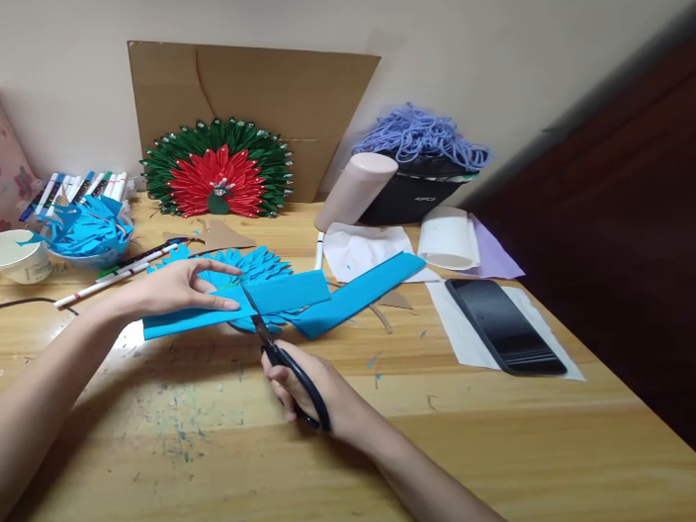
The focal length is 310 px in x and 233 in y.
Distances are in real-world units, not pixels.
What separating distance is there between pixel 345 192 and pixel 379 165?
0.060m

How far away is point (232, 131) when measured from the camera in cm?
39.6

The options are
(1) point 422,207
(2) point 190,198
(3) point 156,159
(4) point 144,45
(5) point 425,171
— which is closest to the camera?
(4) point 144,45

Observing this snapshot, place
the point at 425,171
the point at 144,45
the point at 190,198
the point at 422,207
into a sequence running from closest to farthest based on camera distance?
the point at 144,45 < the point at 190,198 < the point at 425,171 < the point at 422,207

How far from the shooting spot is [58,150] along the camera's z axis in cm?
33.1

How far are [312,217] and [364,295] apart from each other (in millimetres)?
193

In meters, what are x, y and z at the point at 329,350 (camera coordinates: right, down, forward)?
(-0.027, 0.138, 0.412)

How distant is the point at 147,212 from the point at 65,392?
1.169 feet

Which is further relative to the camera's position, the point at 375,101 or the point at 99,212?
the point at 375,101

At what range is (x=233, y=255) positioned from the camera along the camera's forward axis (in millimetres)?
437

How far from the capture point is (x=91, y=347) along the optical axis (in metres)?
0.206

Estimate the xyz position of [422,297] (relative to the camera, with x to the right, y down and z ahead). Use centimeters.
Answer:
(9.1, 6.3, 52.5)

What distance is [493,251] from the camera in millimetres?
635

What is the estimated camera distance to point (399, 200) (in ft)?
2.026

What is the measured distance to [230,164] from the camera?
1.419 ft

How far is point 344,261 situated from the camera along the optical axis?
51.6cm

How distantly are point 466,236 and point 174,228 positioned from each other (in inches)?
18.17

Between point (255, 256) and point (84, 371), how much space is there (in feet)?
0.929

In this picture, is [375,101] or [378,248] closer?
[375,101]

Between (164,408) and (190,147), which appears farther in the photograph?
(190,147)

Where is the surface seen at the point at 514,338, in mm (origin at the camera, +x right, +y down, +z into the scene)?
(260, 170, 744)

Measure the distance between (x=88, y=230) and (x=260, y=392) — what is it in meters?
0.311

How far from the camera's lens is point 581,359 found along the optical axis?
1.832 ft
